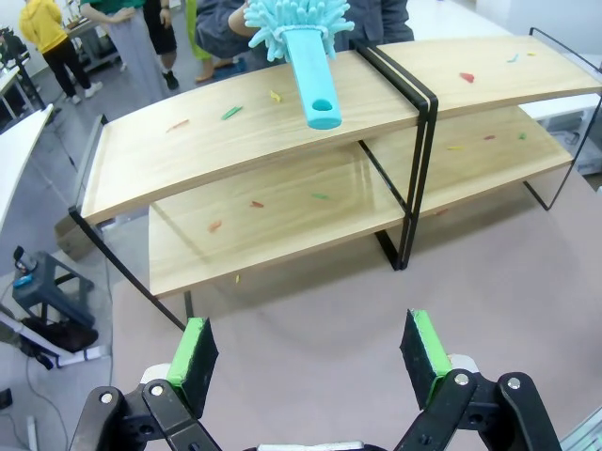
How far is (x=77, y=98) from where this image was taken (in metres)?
3.254

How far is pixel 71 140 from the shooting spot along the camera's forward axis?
2773mm

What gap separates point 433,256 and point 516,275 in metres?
0.181

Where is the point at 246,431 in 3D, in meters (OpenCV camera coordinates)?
(-0.088, 0.327, 0.486)

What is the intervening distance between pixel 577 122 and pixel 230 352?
1.976 m

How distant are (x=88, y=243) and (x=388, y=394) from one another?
197.4cm

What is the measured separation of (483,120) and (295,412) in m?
0.657

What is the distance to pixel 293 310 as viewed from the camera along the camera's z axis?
0.606 meters

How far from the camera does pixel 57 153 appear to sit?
105.42 inches

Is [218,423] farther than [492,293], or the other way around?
[492,293]

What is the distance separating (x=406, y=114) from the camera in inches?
14.00

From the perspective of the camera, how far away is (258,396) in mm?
520

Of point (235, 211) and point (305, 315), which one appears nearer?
point (235, 211)

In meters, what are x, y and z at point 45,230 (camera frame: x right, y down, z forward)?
(-1.897, -0.002, 2.041)

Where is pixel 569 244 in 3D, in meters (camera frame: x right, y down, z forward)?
(0.595, 0.031, 0.591)

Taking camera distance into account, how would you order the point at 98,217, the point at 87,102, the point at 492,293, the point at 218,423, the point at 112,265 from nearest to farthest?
1. the point at 98,217
2. the point at 218,423
3. the point at 492,293
4. the point at 112,265
5. the point at 87,102

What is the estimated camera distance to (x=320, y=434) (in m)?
0.472

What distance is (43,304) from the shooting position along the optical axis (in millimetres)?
1582

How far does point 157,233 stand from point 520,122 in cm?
74.8

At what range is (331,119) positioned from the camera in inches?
8.48

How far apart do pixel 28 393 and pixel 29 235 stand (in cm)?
126.3

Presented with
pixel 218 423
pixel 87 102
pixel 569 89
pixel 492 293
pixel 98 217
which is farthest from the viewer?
pixel 87 102

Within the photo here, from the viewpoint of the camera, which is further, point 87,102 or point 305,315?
point 87,102
